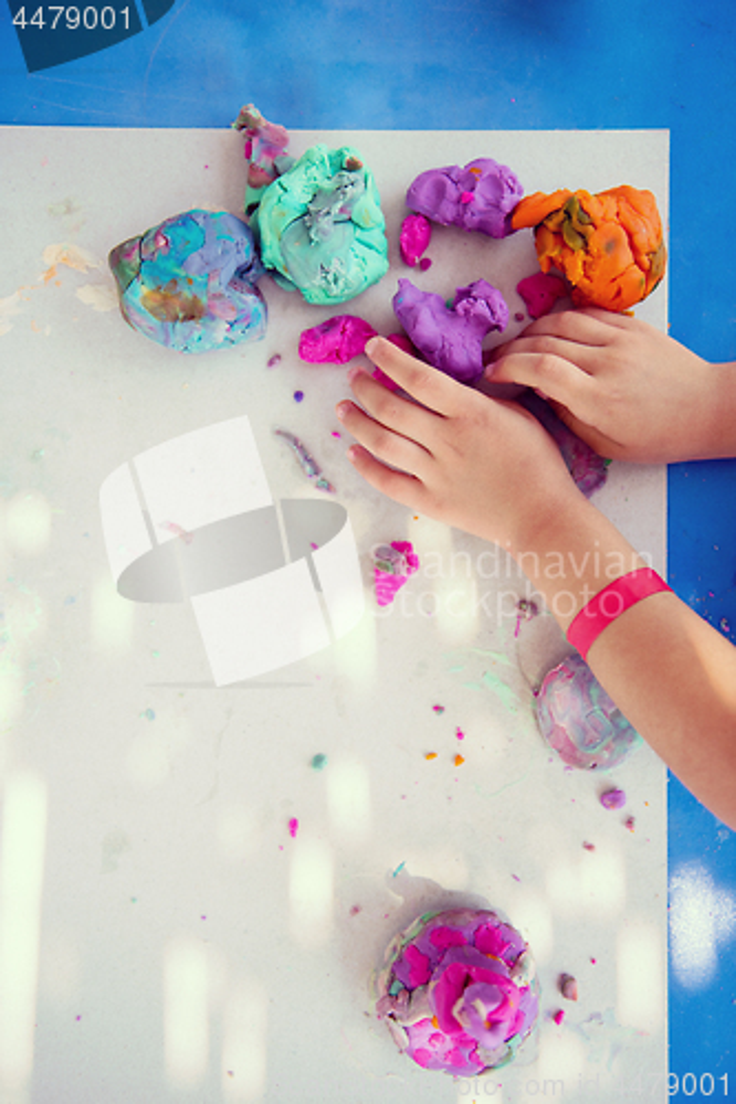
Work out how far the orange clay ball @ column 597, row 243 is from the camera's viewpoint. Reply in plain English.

The distance from the camera to the orange clay ball @ column 597, row 243 is 37.0 centimetres.

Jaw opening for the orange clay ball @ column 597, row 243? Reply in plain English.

The orange clay ball @ column 597, row 243 is roughly 5.6 centimetres across.

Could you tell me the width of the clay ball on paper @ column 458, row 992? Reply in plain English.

From the image, the width of the clay ball on paper @ column 458, row 992 is estimated at 7.0 centimetres.

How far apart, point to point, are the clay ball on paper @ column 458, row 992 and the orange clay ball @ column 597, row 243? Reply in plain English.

Measured in 3D, the distance from the clay ball on paper @ column 458, row 992 to the orange clay ball @ column 597, row 243 is 32.3 centimetres.

